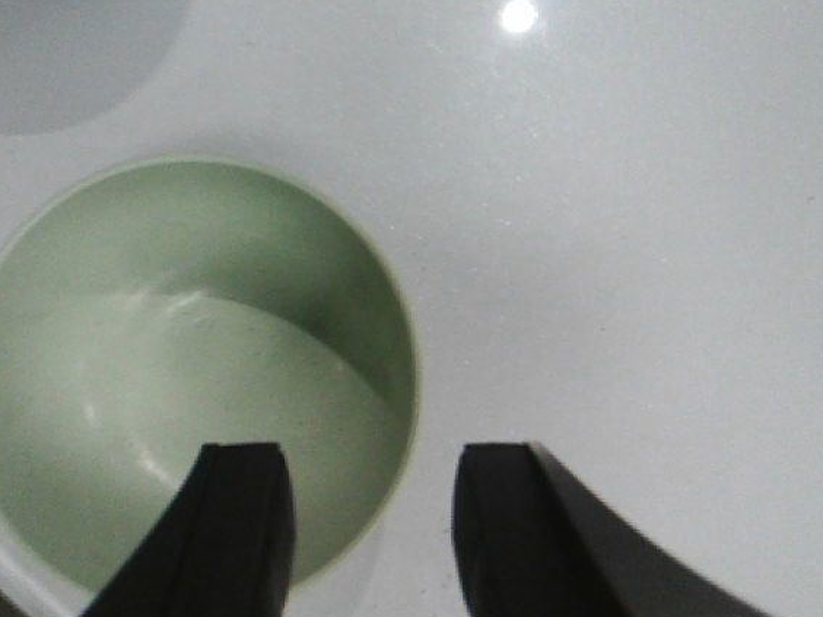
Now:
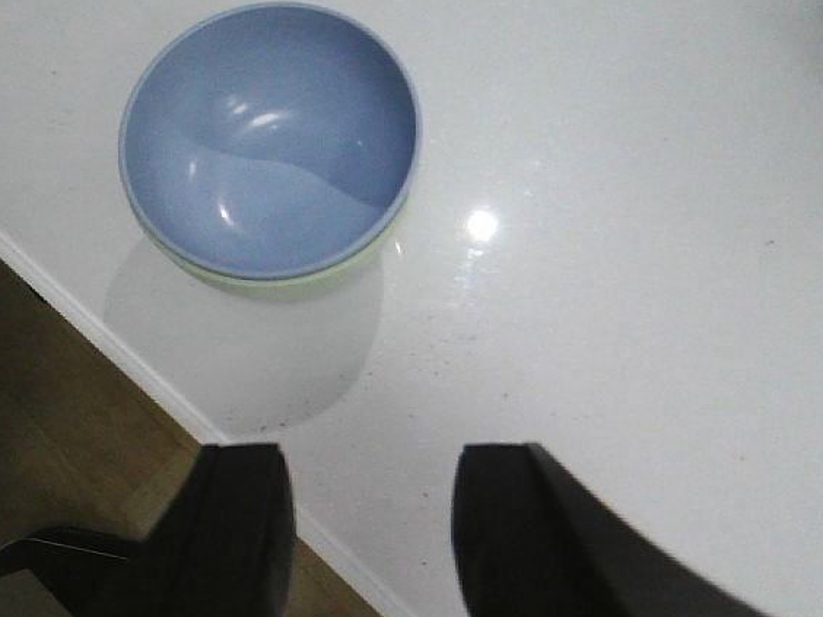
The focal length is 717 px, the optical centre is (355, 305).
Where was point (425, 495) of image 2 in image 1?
out of view
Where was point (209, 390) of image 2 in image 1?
out of view
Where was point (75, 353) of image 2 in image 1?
hidden
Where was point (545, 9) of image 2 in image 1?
out of view
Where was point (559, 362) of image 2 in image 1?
hidden
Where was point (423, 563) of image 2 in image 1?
out of view
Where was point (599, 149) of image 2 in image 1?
[697, 220]
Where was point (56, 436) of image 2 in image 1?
hidden
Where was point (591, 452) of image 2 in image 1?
out of view
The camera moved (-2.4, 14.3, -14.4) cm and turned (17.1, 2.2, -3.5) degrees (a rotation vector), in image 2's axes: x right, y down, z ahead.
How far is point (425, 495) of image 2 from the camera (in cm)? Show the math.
Match in image 1: out of view, so can't triangulate
Depth by eye ≈ 32.5 cm
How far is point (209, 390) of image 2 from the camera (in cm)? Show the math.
Match in image 1: out of view, so can't triangulate
Depth by eye ≈ 34.6 cm
